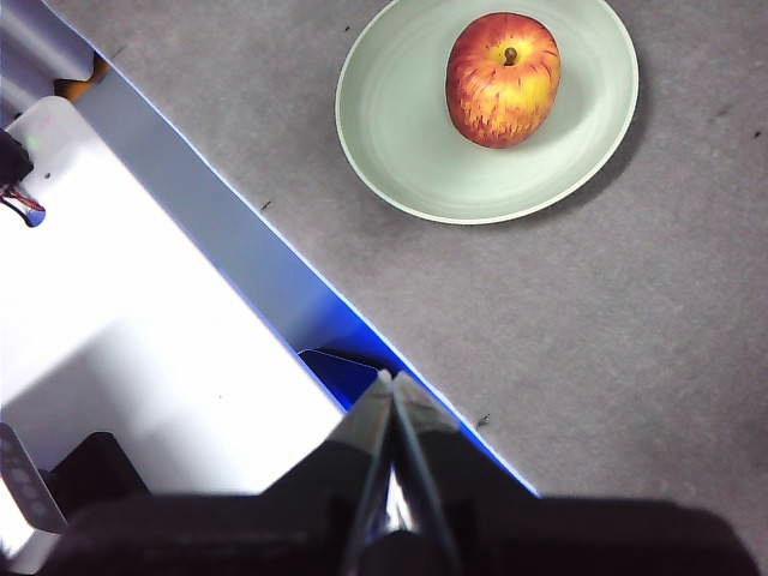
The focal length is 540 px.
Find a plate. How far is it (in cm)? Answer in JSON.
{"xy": [396, 133], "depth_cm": 39.5}
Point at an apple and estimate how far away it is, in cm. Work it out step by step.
Pixel: (503, 78)
Opposite edges: (448, 67), (556, 94)
Size in pixels = sqrt((556 - 448)^2 + (94 - 67)^2) = 111 px
Actual size: about 6.7 cm
Distance from the camera = focal length * actual size / size in pixels = 540 * 6.7 / 111 = 32.6 cm
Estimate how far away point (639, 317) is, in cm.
32.4
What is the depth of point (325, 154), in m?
0.40
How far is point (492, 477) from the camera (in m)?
0.09
